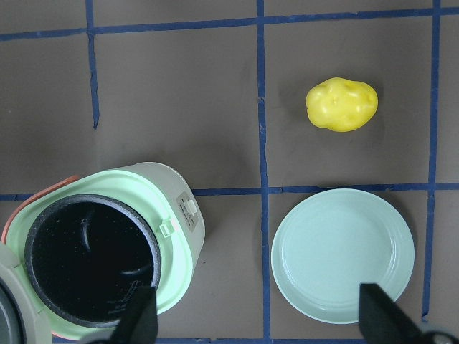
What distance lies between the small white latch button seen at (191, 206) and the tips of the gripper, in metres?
0.268
